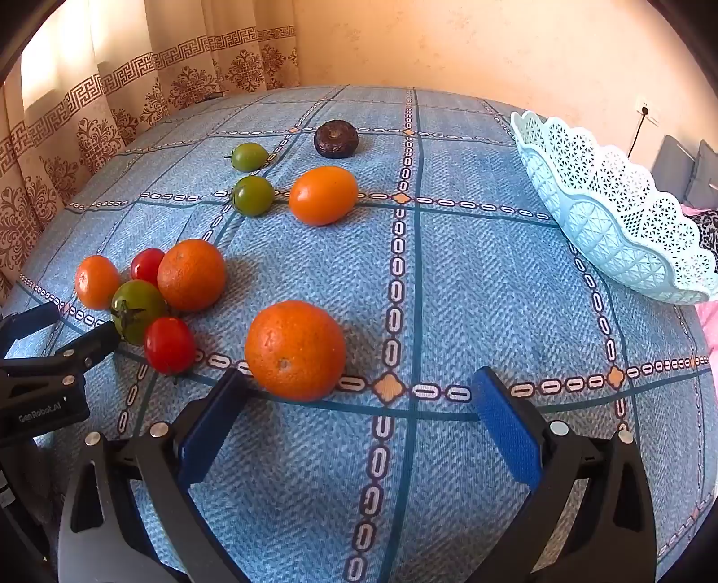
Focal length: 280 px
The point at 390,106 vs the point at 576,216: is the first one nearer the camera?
no
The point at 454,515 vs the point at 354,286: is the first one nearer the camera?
yes
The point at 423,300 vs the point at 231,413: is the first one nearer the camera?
no
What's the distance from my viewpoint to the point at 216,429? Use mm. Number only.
76
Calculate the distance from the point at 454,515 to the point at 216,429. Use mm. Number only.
93
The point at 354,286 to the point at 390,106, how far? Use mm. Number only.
304
